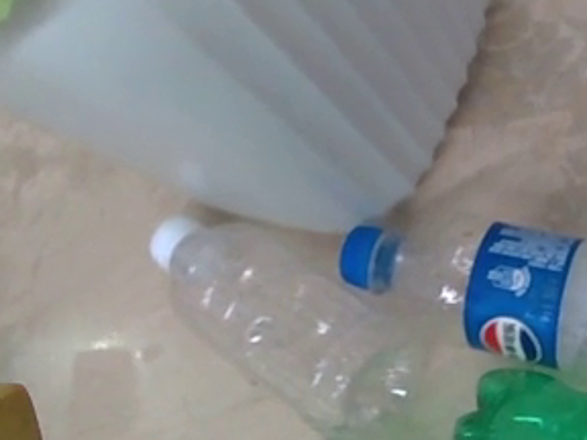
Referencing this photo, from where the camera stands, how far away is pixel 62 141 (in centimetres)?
58.2

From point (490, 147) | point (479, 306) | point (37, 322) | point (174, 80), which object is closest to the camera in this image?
point (174, 80)

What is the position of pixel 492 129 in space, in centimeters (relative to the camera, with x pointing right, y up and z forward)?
(10.5, 4.8, 41.6)

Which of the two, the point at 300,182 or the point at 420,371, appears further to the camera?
the point at 420,371

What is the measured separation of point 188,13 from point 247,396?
250 millimetres

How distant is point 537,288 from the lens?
0.320 m

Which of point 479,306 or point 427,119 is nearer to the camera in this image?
point 479,306

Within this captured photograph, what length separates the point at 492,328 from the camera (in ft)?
1.091

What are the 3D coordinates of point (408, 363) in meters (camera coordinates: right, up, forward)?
(0.054, -0.067, 0.381)

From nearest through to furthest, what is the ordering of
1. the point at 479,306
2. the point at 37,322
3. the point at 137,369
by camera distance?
1. the point at 479,306
2. the point at 137,369
3. the point at 37,322

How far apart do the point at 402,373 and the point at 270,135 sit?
5.36 inches

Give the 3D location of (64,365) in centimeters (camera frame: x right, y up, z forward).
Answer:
(-13.2, -8.4, 51.3)

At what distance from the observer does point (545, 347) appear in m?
0.321

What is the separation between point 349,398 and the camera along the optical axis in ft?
1.177

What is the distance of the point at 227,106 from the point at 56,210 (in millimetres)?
306

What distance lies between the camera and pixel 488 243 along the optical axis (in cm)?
34.1

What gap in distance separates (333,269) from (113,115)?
0.511ft

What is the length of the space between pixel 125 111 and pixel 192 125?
0.025 metres

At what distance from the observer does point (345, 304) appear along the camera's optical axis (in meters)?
0.373

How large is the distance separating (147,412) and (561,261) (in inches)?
10.02

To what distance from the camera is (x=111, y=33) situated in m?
0.234

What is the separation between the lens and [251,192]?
373 millimetres
